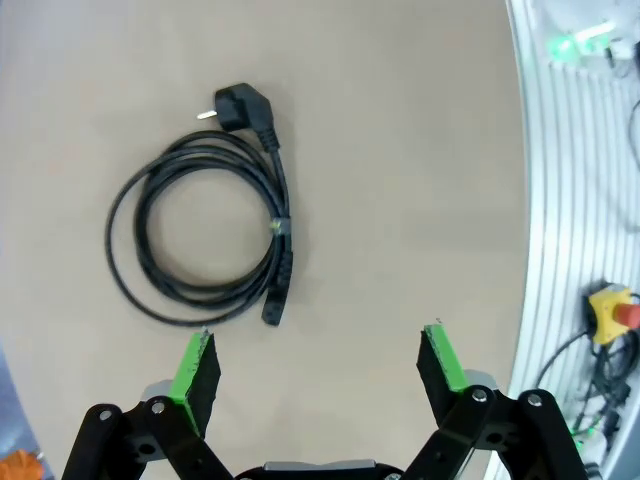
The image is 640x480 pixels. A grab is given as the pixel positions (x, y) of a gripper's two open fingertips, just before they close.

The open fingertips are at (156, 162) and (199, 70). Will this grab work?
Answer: No

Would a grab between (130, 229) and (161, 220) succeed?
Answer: Yes

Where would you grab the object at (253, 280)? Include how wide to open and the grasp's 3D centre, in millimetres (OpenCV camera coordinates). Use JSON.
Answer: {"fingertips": [[244, 204], [302, 194]], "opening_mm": 48, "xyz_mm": [-39, -39, 296]}

